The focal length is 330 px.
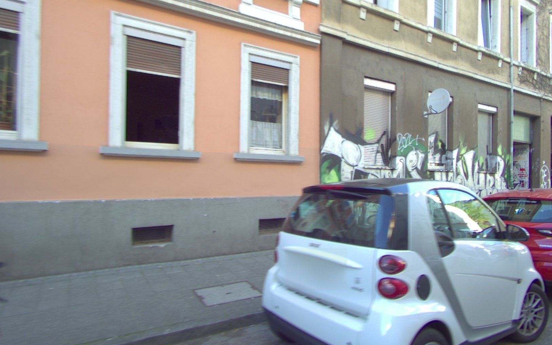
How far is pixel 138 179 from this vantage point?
5.27 m

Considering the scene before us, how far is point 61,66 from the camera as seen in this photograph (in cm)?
478

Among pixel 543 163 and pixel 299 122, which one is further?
pixel 543 163

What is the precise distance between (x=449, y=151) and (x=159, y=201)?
327 inches

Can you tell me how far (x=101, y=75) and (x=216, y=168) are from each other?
2265 mm

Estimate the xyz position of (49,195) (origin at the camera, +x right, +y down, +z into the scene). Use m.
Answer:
(-3.20, 0.31, 4.68)

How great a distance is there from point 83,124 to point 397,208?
181 inches

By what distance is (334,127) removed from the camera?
7.40 metres

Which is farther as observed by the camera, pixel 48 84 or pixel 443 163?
pixel 443 163

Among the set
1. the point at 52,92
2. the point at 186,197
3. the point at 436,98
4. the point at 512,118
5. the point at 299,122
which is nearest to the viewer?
the point at 52,92

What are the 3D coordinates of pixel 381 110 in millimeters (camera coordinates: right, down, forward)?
(2711, -1520, 8553)

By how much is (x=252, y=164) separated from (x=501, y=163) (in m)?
9.26

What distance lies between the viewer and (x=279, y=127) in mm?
7030

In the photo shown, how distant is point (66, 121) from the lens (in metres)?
4.79

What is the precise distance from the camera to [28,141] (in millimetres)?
4469

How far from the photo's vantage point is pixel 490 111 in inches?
437

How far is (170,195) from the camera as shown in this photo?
5.49 metres

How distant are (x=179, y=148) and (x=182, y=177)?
0.47 metres

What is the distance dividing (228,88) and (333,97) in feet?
7.95

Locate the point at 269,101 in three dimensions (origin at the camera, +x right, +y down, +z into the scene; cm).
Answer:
(-15, -163, 802)

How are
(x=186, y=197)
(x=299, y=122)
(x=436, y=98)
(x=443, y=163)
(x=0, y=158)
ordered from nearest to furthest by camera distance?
(x=0, y=158) < (x=186, y=197) < (x=299, y=122) < (x=436, y=98) < (x=443, y=163)

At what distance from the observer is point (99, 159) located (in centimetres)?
501
